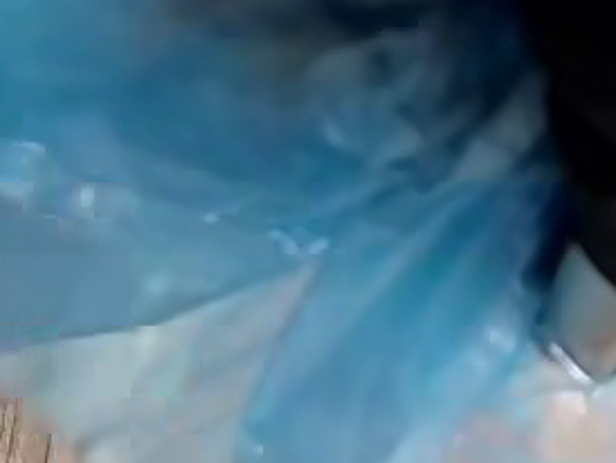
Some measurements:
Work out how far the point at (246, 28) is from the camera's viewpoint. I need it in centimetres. ~8 cm
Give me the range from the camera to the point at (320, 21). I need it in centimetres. ~8 cm
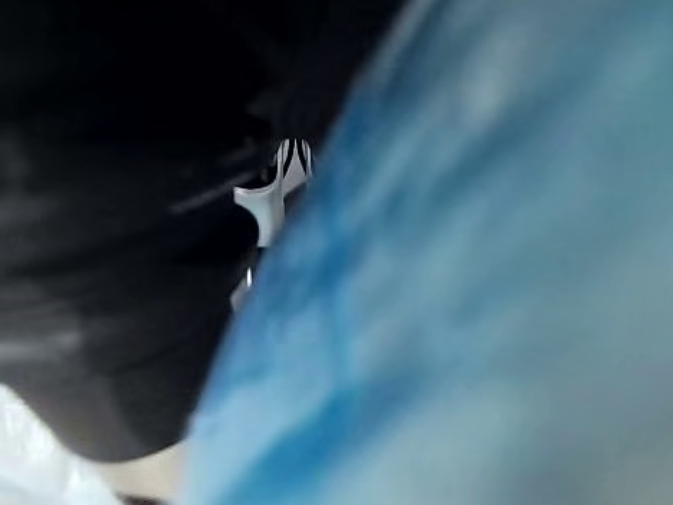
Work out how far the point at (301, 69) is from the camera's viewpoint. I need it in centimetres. ~9 cm
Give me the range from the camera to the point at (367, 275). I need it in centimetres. ~11 cm
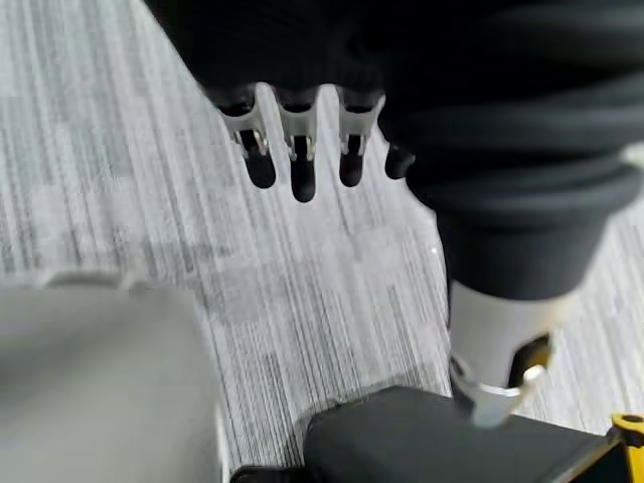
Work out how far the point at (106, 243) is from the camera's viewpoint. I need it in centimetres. ~45 cm
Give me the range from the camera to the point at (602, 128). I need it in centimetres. ~6 cm
